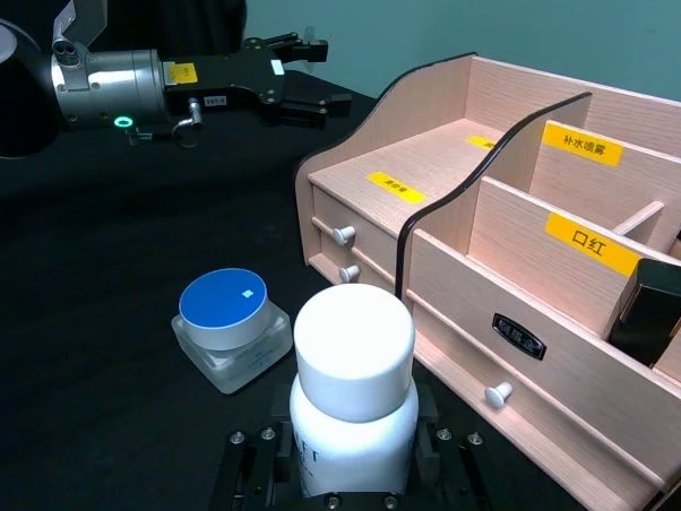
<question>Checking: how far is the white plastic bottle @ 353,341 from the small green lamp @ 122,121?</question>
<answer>309mm</answer>
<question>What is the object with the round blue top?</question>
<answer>It's a small, squarish translucent jar with a blue-topped lid.</answer>
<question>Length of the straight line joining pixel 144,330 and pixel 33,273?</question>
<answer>145mm</answer>
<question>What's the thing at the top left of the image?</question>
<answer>It's a robot arm with a black gripper on the end.</answer>
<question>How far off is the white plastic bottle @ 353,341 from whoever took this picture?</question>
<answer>120mm</answer>
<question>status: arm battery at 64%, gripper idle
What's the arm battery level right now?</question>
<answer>64%</answer>
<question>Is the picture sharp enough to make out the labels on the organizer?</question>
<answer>Yes, they're clear and readable</answer>
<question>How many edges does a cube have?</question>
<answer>12 edges</answer>
